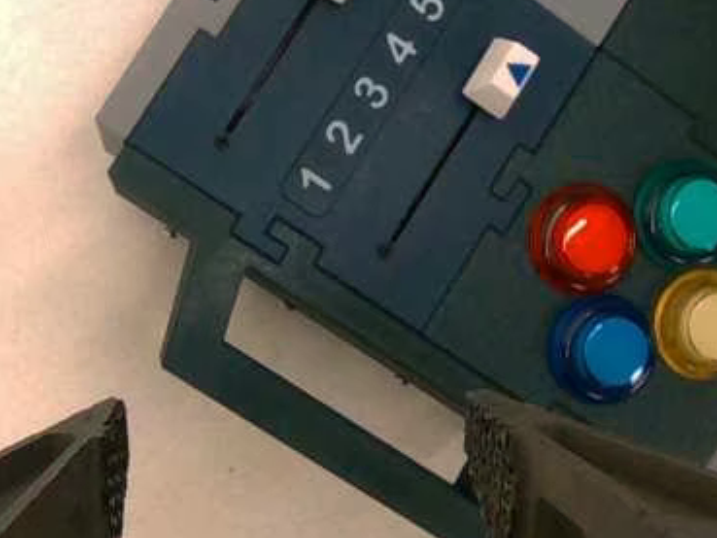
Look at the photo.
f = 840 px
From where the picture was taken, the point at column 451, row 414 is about 33.9 cm away.
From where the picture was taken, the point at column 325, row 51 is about 23.5 cm away.
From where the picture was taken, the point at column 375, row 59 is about 23.8 cm away.
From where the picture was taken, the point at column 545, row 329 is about 25.4 cm away.
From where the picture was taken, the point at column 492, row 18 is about 24.7 cm away.
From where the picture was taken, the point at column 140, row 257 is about 30.7 cm away.
